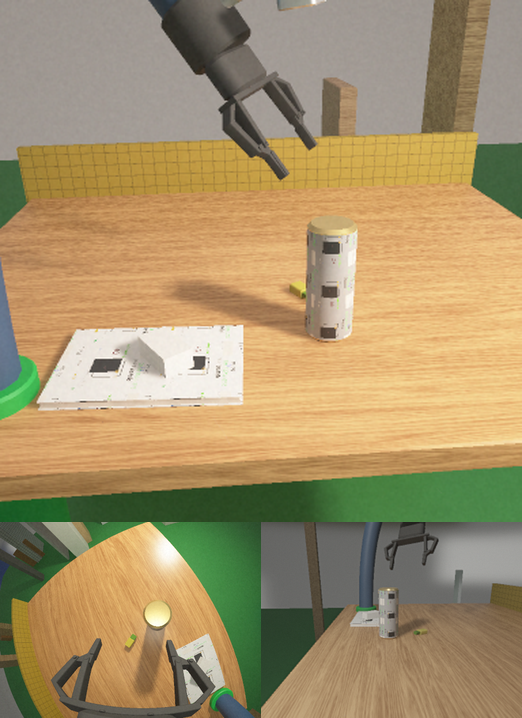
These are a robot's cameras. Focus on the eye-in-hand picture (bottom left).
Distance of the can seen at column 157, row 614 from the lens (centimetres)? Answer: Estimated at 20.1 cm.
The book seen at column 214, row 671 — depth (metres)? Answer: Roughly 0.264 m.
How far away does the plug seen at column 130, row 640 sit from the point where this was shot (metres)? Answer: 0.328 m from the camera.
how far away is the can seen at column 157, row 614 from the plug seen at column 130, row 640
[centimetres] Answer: They're about 15.1 cm apart.
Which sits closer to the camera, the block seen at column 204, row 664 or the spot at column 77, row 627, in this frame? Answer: The block seen at column 204, row 664, by the look of it.
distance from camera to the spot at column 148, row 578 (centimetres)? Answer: I'd estimate 35.3 cm.
